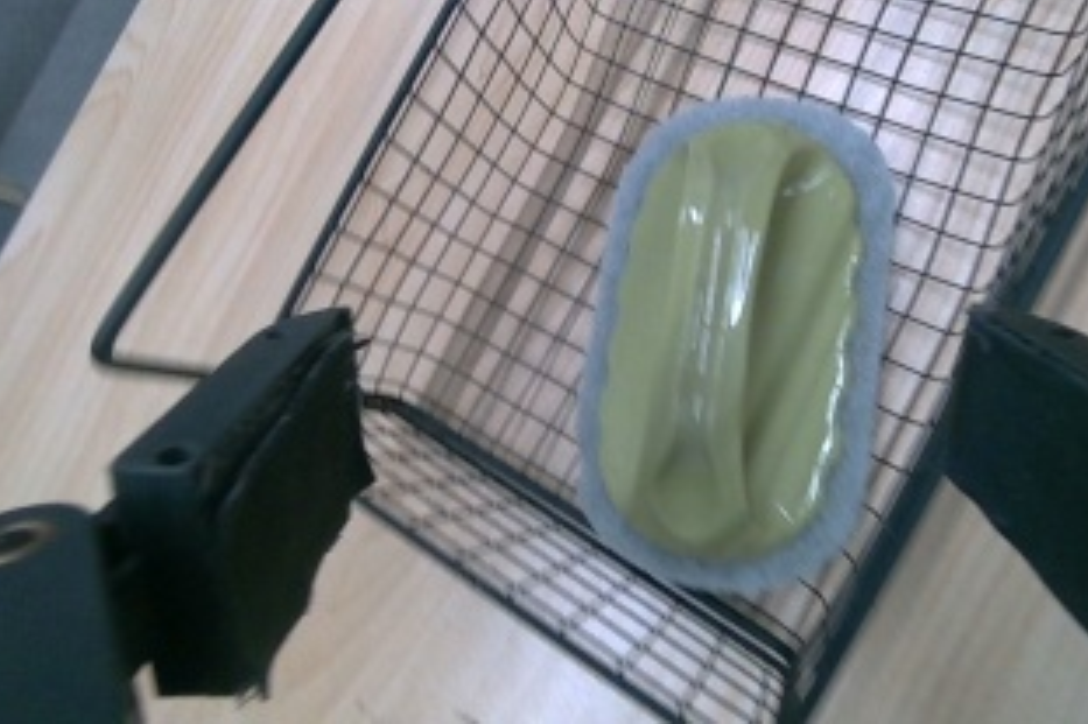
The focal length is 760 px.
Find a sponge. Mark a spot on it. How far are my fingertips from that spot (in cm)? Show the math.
Where the fingertips would meet: at (638, 355), depth ≈ 11.4 cm
Sponge: at (736, 348), depth ≈ 18.6 cm
Forward = object depth - fingertip depth = 18.6 - 11.4 = 7.2 cm
Right of the fingertips ≈ 3.0 cm
Down from the fingertips ≈ 0.3 cm
Distance = sqrt(forward^2 + right^2 + down^2) = sqrt(7.2^2 + 3.0^2 + 0.3^2) = 7.8 cm
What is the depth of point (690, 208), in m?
0.196
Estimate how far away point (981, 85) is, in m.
0.218
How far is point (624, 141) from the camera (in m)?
0.254
